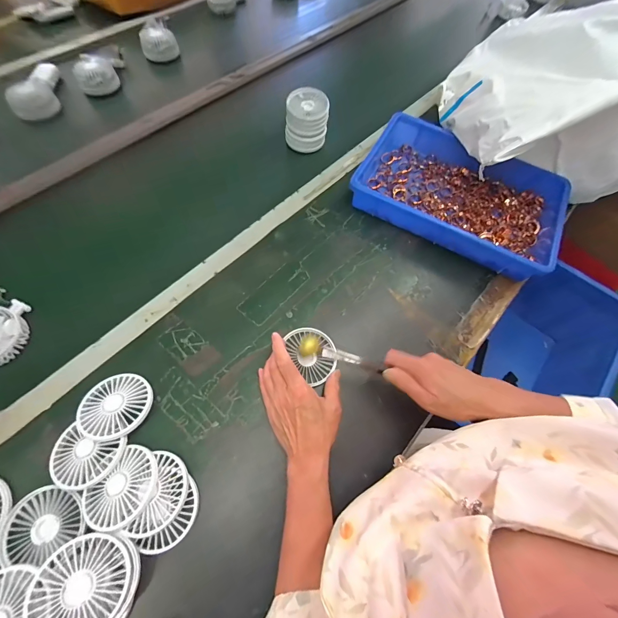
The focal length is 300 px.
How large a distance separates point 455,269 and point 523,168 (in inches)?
9.95

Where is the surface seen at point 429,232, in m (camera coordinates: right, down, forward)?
(0.216, -0.136, 0.540)

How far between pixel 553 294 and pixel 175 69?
1198mm

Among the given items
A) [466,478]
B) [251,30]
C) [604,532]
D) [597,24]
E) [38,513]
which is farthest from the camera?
[251,30]

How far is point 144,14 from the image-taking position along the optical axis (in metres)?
0.858

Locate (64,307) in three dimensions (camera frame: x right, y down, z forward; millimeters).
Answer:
(-567, -3, 701)

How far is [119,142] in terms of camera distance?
26.44 inches

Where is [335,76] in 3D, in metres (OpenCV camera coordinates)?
(0.085, -0.746, 0.967)

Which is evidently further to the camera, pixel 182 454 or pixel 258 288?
pixel 258 288

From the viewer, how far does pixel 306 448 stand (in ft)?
1.213

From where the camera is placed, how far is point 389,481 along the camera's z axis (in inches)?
11.51

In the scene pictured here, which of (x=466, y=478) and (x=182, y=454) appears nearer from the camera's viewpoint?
(x=466, y=478)

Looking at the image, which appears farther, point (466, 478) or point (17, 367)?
point (17, 367)

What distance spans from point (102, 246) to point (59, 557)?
656 millimetres

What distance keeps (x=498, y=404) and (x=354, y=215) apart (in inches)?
15.48

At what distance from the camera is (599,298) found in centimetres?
74.7

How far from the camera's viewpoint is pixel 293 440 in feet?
1.252

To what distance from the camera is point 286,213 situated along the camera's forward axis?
0.573m

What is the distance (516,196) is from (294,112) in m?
0.485

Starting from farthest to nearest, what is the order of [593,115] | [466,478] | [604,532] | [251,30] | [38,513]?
1. [251,30]
2. [593,115]
3. [38,513]
4. [466,478]
5. [604,532]

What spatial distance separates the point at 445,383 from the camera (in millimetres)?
360

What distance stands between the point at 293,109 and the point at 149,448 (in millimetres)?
666

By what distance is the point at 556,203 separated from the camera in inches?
22.84
